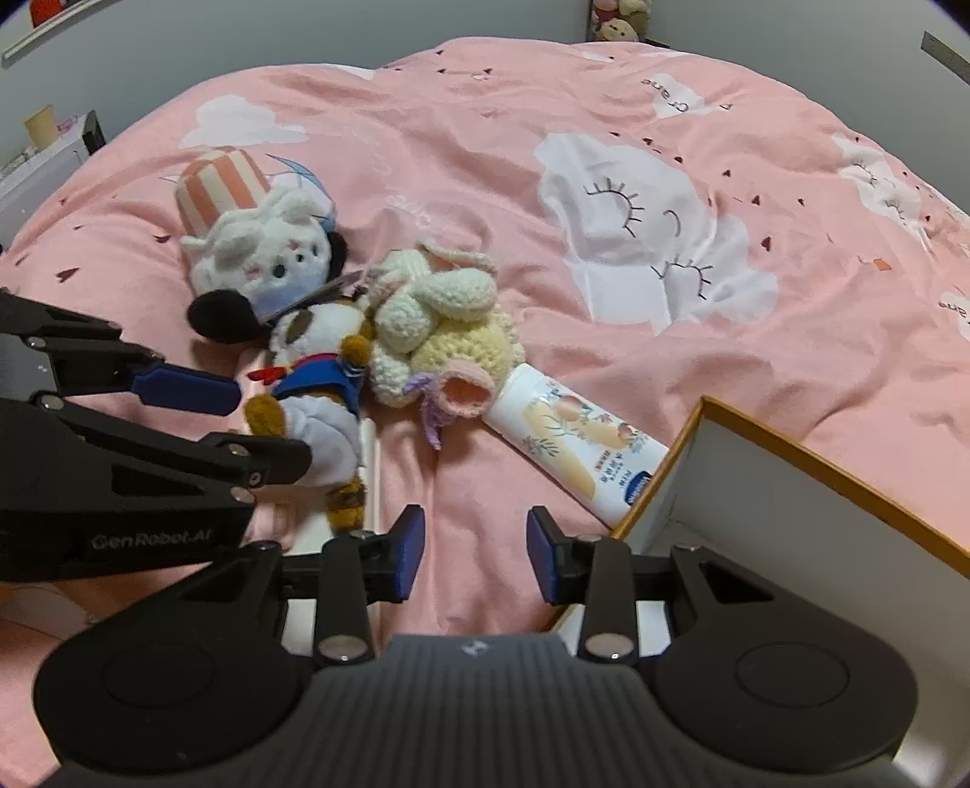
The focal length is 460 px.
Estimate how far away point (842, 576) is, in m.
0.156
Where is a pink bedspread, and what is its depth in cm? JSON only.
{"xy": [689, 231], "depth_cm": 33.5}
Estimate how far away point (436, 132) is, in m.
0.364
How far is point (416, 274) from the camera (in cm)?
24.8
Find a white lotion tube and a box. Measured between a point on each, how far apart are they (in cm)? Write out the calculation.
White lotion tube: at (604, 460), depth ≈ 24.1 cm
Box: at (735, 488), depth ≈ 18.1 cm
Offset across the image ≈ 4.9 cm
Depth offset = 24.1 - 18.1 = 6.0 cm
Distance = sqrt(offset across the image^2 + depth offset^2) = sqrt(4.9^2 + 6.0^2) = 7.7 cm
